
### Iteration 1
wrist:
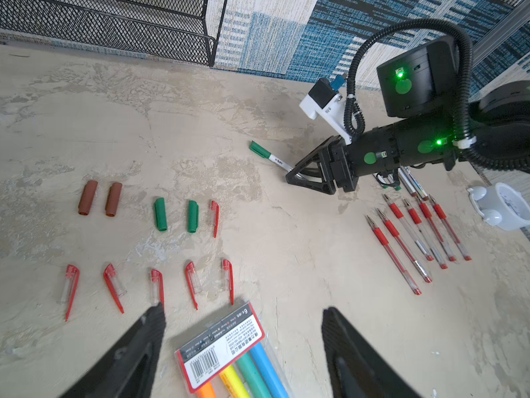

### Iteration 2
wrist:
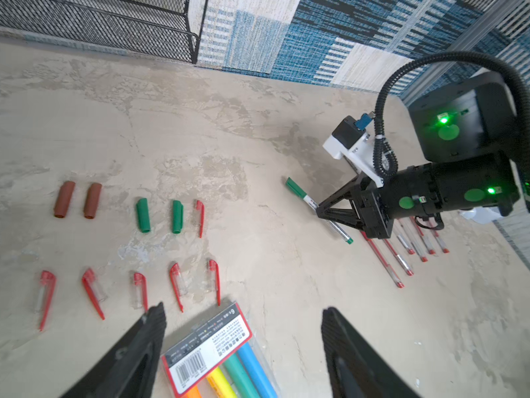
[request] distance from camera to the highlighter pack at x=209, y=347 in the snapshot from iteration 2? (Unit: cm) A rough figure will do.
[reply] approximately 23 centimeters
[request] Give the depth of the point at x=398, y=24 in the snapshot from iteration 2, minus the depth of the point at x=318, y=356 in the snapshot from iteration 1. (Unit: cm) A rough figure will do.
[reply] 31 centimeters
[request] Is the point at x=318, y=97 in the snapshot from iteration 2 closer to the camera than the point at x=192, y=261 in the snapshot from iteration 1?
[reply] no
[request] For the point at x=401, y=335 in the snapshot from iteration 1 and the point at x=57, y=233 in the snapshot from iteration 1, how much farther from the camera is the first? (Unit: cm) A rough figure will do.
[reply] approximately 12 centimeters
